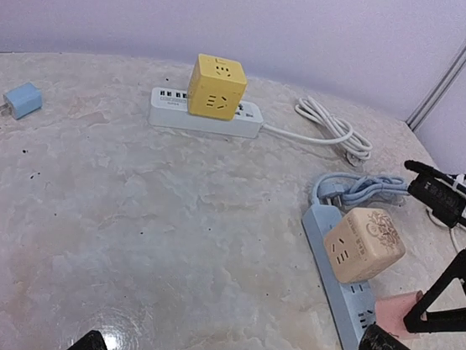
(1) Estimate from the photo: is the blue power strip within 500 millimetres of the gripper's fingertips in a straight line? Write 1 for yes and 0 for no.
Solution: 1
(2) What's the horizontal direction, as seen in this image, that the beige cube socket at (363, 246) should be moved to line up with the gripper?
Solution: left
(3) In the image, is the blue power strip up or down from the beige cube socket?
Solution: down
